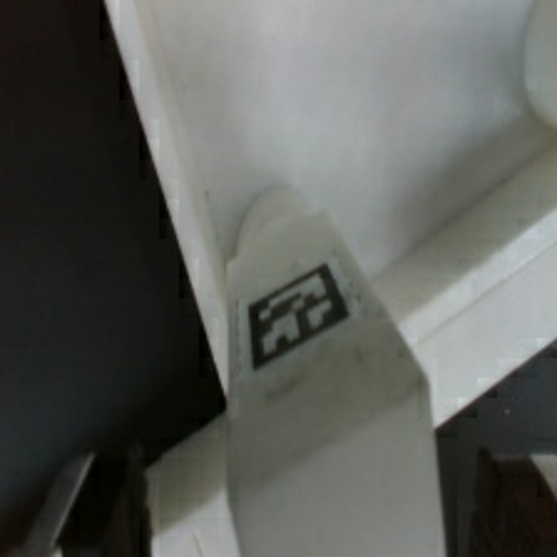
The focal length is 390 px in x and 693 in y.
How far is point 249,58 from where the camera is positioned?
136 mm

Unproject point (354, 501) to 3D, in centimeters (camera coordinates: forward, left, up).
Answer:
(6.2, -1.1, -2.0)

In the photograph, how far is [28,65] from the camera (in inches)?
5.11

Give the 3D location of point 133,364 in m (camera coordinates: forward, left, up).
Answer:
(0.154, 0.058, -0.020)

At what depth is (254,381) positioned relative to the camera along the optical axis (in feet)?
0.25

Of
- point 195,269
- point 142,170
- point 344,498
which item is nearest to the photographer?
point 344,498

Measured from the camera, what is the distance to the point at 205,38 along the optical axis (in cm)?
13.3

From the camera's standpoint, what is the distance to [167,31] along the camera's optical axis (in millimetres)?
131

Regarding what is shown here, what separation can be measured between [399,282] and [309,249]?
5.7 cm

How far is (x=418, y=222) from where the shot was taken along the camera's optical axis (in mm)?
154

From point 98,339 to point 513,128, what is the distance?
0.543 ft

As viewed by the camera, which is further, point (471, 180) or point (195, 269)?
point (471, 180)

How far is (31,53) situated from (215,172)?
6.3cm

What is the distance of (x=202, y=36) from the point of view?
0.436 ft

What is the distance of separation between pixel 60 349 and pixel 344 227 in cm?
11.1

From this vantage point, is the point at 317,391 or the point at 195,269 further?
the point at 195,269

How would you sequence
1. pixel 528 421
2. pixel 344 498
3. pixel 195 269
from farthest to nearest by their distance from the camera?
pixel 528 421 → pixel 195 269 → pixel 344 498

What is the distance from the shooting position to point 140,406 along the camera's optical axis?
0.16 metres

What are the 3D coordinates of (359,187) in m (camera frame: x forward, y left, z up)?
(0.149, -0.029, 0.019)

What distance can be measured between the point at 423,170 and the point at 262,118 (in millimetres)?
63

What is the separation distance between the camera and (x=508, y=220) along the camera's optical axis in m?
0.14

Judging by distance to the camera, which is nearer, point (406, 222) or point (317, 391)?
point (317, 391)

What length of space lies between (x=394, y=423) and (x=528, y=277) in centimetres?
9.9
